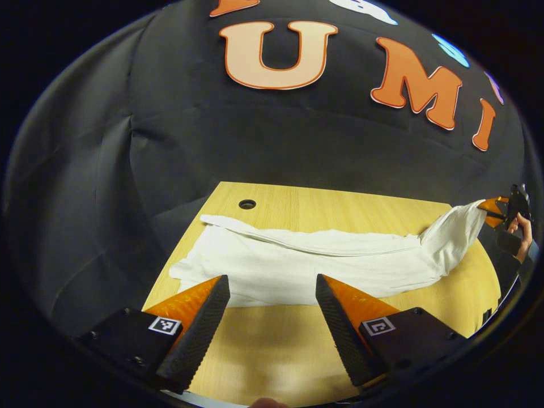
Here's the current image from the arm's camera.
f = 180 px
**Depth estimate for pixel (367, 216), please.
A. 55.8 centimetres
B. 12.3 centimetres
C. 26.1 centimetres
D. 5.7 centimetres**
A. 55.8 centimetres

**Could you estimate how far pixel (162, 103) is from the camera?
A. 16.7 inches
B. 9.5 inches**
A. 16.7 inches

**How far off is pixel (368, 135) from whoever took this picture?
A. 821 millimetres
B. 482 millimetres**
B. 482 millimetres

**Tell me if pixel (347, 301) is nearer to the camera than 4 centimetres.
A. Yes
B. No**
B. No

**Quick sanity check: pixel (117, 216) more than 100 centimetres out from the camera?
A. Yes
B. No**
B. No

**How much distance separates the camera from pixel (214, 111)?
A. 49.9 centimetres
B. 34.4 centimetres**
A. 49.9 centimetres

